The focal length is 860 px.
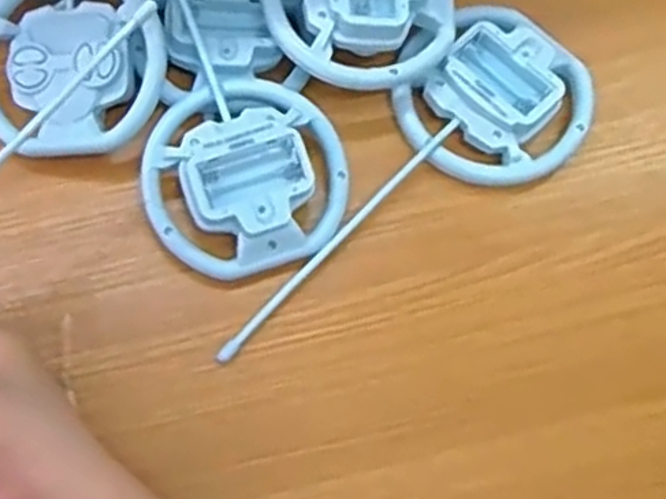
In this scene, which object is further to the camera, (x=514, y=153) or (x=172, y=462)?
(x=514, y=153)

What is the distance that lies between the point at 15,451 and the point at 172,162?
0.16 meters

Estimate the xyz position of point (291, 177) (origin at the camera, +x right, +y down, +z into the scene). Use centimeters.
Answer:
(-2.2, -3.6, 42.3)

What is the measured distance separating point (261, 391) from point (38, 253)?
0.13m

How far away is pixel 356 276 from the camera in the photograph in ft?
1.45

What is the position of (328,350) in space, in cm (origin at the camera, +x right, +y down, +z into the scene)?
(-0.4, 5.0, 42.8)

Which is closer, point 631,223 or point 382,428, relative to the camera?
point 382,428

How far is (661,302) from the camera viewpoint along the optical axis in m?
0.47

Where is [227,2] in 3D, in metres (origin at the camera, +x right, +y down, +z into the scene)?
(-0.057, -0.131, 0.447)

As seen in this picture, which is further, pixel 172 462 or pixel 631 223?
pixel 631 223

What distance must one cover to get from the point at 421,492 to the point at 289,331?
9.7 cm

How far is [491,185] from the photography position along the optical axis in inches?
18.41

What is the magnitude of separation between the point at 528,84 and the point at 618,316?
12.7 centimetres

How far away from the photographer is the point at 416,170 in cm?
46.2

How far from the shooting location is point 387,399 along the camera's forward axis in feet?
1.40

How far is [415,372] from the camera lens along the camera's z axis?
17.09 inches

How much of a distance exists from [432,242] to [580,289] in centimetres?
7.8

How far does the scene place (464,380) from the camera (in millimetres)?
437

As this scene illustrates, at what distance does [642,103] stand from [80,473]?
13.99 inches

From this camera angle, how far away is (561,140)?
0.47m

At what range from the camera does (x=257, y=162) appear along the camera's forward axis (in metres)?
0.42
